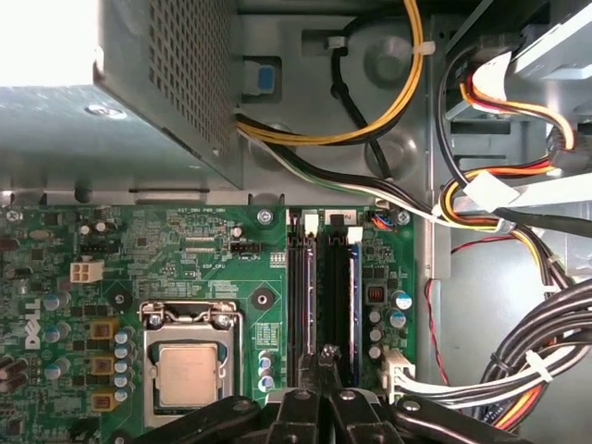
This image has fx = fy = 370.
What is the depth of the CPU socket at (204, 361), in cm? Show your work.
True size ≈ 5.0 cm
Edge pixels: (145, 365), (243, 360)
Apparent size = √((243 − 145)² + (365 − 360)²) = 98 px
Depth = focal length × true size / apparent size = 370 × 5.0 / 98 = 18.9 cm
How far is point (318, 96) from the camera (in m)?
0.203
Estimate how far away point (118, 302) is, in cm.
19.1
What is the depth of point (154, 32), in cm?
7.2
